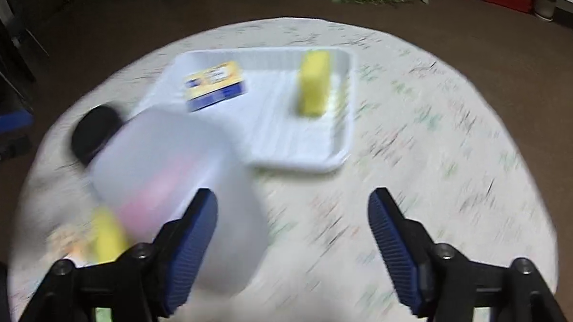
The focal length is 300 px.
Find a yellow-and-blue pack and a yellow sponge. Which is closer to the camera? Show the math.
Yellow-and-blue pack: at (216, 85), depth: about 37.7 cm
Yellow sponge: at (315, 82), depth: about 30.6 cm
Comparison: 30.6 < 37.7
Answer: yellow sponge
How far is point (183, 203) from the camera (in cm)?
14.5
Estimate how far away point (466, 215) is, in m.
0.229
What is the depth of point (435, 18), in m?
1.371
